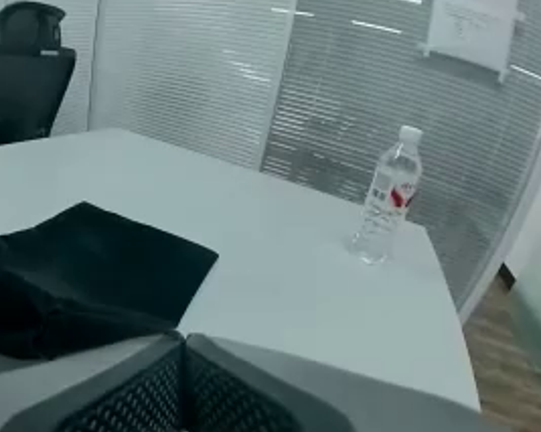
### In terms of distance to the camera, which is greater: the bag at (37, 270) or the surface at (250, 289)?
surface at (250, 289)

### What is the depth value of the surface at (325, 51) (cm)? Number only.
113.5

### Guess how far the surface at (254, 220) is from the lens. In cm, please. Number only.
56.1

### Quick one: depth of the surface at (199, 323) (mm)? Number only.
302

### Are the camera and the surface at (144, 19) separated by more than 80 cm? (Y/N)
Y.

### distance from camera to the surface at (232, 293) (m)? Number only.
0.363

